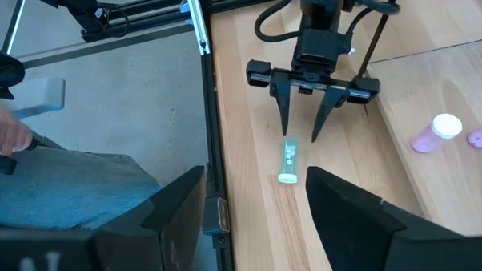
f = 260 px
Would the hand remain short of the white cap at [447, 124] following a 8 cm forward move along its axis?
Yes
Left of the end effector or right of it, where's the white cap at [447, 124]?
Right
